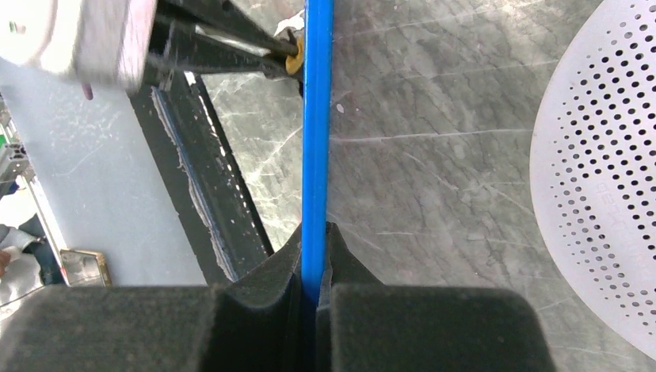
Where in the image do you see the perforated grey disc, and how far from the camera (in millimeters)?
(616, 155), 139 millimeters

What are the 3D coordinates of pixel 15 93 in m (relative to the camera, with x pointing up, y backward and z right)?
(0.163, -0.609, -0.553)

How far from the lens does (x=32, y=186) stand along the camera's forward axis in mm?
673

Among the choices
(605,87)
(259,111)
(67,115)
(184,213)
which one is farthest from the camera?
(67,115)

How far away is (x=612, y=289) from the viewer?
0.491ft

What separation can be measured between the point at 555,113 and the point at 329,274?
127 mm

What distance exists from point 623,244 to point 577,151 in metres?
0.04

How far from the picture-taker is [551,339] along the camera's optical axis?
0.752ft

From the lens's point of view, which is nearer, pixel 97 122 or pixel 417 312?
pixel 417 312

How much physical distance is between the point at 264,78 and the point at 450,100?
16.7 centimetres

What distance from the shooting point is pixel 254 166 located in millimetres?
341

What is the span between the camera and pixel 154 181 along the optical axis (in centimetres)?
43.2

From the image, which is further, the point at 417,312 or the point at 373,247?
the point at 373,247

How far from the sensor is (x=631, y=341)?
0.15m

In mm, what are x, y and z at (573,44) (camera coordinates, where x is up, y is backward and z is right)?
(58, -138, 101)

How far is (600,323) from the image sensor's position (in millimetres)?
211

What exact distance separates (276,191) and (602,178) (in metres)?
0.25

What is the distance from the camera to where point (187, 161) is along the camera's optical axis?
0.39 m
